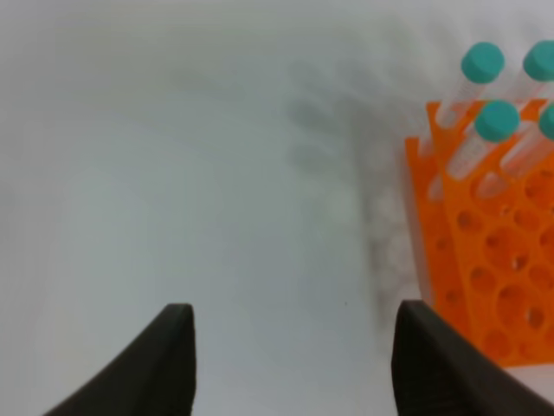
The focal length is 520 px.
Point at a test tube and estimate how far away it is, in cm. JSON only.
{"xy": [520, 165], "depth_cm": 33.7}
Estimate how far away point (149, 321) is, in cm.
34.4
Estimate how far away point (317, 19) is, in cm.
44.9
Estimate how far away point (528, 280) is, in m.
0.314
